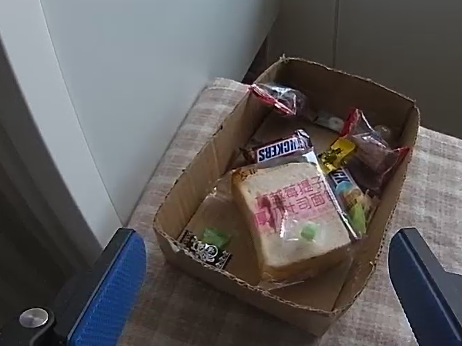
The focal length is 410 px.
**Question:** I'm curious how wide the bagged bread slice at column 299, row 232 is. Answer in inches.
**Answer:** About 3.0 inches

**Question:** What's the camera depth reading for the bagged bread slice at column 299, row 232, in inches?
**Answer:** About 13.1 inches

